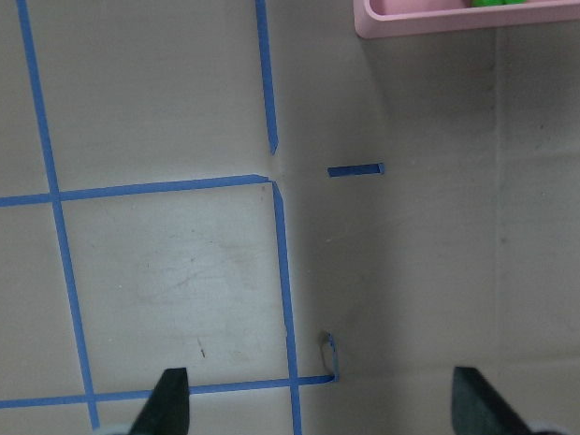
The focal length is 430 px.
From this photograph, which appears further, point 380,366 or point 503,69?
point 380,366

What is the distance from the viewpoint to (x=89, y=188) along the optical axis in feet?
1.550

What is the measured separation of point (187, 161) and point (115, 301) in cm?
18.1

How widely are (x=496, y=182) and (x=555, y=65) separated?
0.134m

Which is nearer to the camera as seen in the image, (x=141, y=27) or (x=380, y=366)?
(x=141, y=27)

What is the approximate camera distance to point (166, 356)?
1.652 ft

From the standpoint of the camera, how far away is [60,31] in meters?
0.446

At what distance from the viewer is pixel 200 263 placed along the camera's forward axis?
48.6 cm

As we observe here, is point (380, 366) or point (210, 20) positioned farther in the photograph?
point (380, 366)

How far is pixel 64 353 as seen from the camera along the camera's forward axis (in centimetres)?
50.1

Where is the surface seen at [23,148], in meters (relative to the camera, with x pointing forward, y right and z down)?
(0.465, -0.286, -0.074)

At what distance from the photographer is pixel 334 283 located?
49.0 centimetres

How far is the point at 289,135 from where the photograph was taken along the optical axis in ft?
1.523

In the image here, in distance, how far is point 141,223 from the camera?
0.478 m

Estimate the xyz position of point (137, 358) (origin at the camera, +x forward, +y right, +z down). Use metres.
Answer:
(0.504, -0.177, 0.164)

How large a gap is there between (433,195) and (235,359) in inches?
11.50

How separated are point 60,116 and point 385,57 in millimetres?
349

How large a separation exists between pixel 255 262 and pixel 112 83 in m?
0.243

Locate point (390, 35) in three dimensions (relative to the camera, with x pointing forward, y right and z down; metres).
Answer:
(0.428, 0.099, -0.180)

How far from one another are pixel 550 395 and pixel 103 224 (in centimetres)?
55.5

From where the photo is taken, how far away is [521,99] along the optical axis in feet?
1.504
